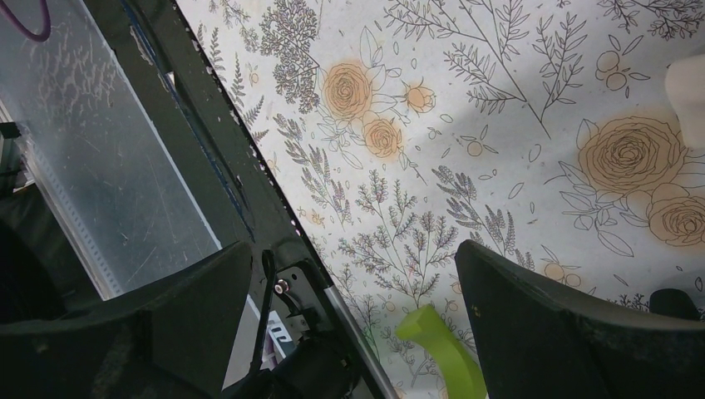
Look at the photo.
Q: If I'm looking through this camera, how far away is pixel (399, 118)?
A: 9.5 in.
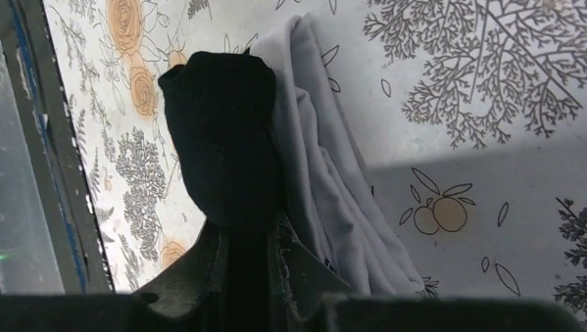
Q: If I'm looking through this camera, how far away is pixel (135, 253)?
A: 10.8 in.
